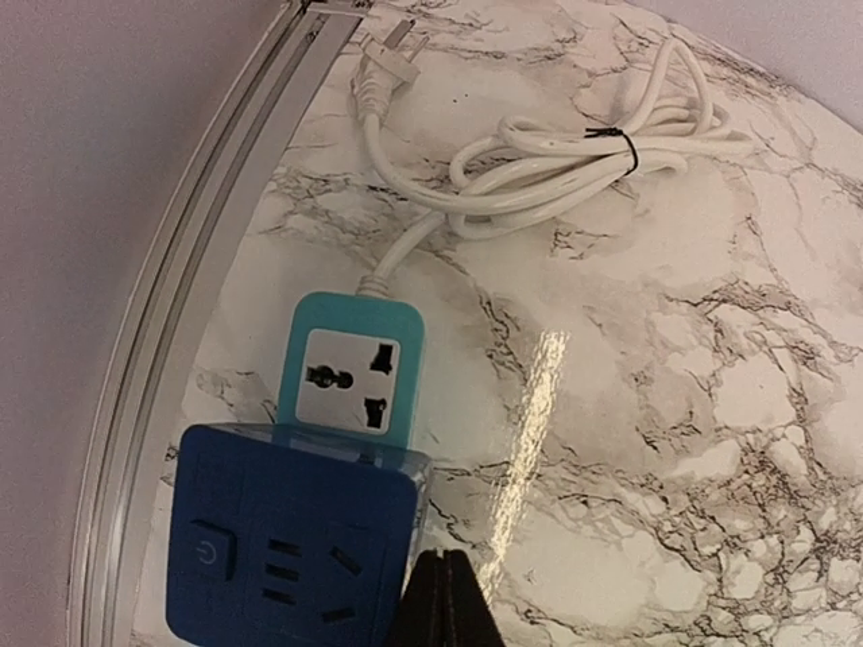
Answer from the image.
(1) What gripper opening do I need for the teal plastic power strip at (353, 363)? Roughly is fine.
Solution: 50 millimeters
(2) Camera-wise, the teal plastic power strip at (353, 363) or the blue cube-shaped plug adapter at (290, 551), which is closer?
Solution: the blue cube-shaped plug adapter
